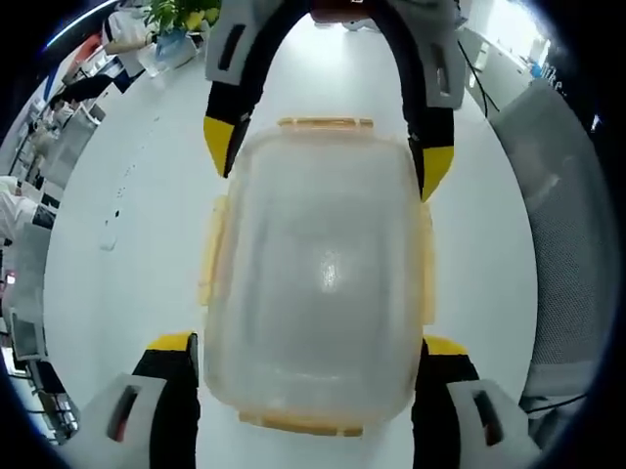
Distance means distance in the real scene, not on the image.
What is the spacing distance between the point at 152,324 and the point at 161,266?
0.067 meters

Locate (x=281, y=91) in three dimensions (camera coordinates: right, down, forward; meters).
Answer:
(-0.042, -0.216, 0.238)

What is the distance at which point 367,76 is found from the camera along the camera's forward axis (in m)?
0.238

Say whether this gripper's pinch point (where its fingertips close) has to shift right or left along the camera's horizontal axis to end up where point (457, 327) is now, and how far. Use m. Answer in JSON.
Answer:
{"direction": "right", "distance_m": 0.133}

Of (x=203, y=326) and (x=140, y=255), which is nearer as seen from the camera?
(x=203, y=326)

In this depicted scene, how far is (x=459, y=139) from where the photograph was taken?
0.193 meters

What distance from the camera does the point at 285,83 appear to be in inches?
9.64

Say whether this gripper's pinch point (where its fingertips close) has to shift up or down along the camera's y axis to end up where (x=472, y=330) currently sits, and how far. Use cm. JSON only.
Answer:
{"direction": "down", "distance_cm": 3.2}

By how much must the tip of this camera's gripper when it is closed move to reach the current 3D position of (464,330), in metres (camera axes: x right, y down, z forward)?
(0.142, 0.030, 0.012)

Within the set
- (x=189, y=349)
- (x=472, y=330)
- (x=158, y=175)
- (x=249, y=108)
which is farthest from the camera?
(x=158, y=175)

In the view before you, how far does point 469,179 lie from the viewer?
0.177m

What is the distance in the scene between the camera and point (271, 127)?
21.6cm

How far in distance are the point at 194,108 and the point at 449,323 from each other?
0.449m

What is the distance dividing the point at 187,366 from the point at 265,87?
342mm

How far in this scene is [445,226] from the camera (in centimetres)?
16.5

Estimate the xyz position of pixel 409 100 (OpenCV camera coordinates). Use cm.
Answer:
(4.9, -7.0, 7.5)

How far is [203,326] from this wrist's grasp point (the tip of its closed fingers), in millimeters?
104

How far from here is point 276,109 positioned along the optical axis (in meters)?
0.225

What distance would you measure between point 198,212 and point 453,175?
277mm

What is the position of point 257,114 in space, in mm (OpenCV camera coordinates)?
(-68, -165, 226)

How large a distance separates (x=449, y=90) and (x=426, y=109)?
18mm

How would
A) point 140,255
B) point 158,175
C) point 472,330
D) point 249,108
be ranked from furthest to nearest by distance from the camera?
point 158,175
point 140,255
point 472,330
point 249,108

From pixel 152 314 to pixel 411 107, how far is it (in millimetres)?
278

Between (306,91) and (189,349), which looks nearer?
(189,349)

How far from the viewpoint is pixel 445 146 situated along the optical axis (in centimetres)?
8.4

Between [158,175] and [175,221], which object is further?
[158,175]

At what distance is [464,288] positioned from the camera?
0.147 metres
